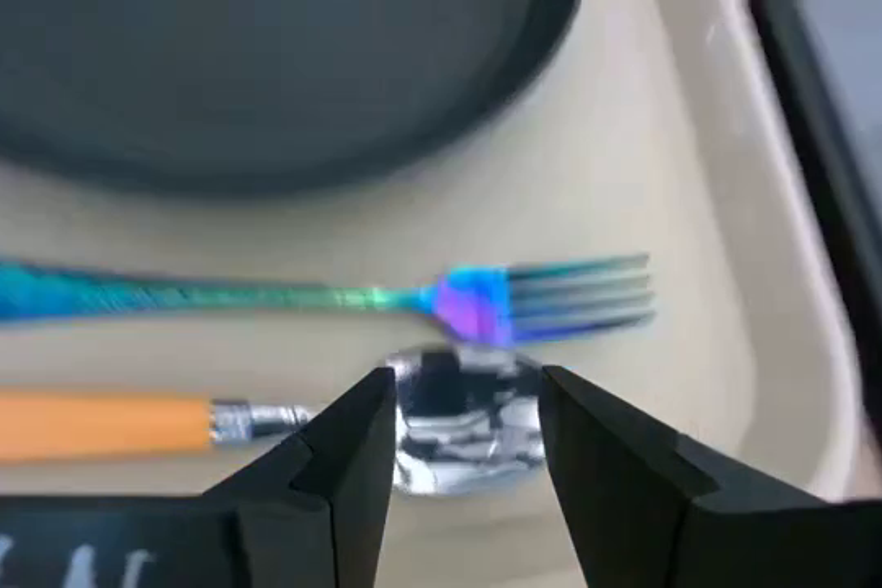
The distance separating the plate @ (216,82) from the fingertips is 13.2 cm.
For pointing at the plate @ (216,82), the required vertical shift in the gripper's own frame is up.
